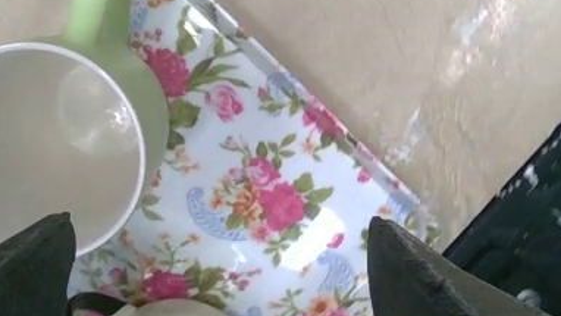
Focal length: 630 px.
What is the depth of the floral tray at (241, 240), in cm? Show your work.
Actual span: about 15.2 cm
Opposite edges: (111, 293), (304, 89)
Span in the image = sqrt((304 - 111)^2 + (293 - 89)^2) = 281 px
Depth = focal length * actual span / span in the image = 630 * 15.2 / 281 = 34.1 cm
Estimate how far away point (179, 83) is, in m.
0.318
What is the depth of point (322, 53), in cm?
31.6
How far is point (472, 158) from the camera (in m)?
0.325
